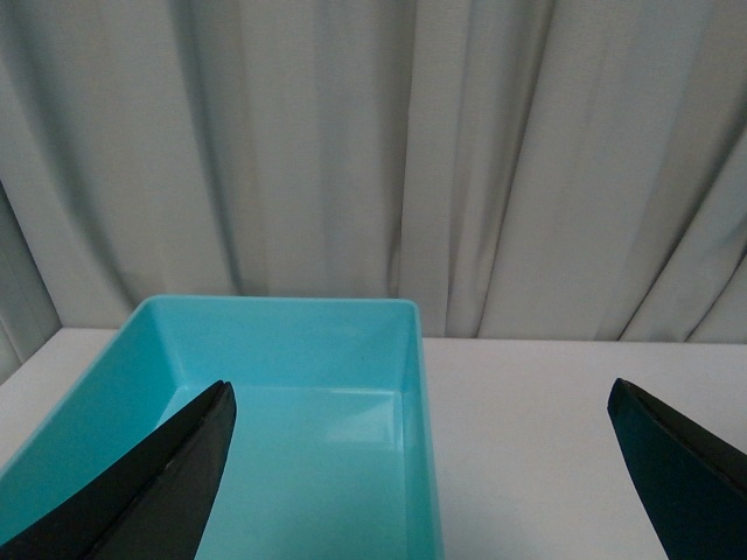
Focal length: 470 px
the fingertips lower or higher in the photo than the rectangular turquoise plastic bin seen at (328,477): Higher.
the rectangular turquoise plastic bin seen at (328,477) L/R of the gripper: Left.
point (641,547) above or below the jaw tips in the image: Below.
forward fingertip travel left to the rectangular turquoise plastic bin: 17.1 centimeters.
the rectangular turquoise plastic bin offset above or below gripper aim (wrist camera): Down by 25.2 centimeters.
